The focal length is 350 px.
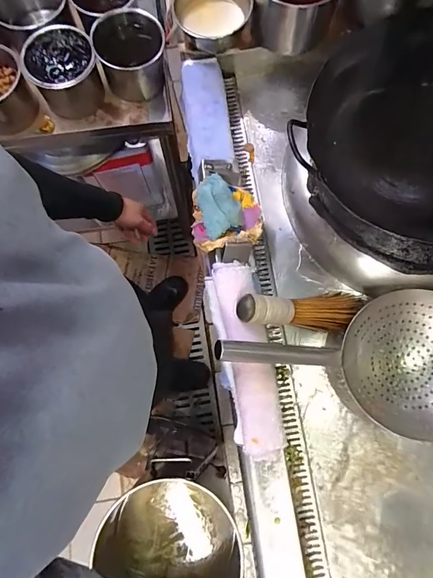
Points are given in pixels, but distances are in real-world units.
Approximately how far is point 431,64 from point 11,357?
83.5cm

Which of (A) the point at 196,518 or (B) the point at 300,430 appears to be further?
(A) the point at 196,518

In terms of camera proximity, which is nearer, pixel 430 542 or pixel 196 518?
pixel 430 542

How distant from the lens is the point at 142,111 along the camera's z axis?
84.2 cm

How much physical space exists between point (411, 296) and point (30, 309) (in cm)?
63.7

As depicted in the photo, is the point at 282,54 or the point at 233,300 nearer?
the point at 233,300

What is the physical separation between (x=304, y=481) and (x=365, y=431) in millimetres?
151

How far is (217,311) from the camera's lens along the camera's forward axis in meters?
0.648

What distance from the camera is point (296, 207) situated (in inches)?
28.76

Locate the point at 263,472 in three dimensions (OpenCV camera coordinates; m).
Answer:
(0.082, 0.322, 0.616)

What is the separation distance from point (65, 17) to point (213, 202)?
61.3 centimetres

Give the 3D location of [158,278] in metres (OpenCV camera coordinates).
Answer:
(-0.252, -0.044, 1.536)

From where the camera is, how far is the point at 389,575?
617mm

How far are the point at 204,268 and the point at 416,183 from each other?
0.979 metres

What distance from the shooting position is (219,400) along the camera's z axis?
1401 millimetres

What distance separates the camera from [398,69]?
684 mm

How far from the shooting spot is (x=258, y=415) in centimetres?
59.0

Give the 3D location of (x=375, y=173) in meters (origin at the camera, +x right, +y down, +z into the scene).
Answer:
(0.292, -0.212, 0.645)

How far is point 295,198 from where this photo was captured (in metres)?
0.724

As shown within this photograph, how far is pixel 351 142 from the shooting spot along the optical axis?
2.188 feet

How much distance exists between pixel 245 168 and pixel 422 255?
41.8cm
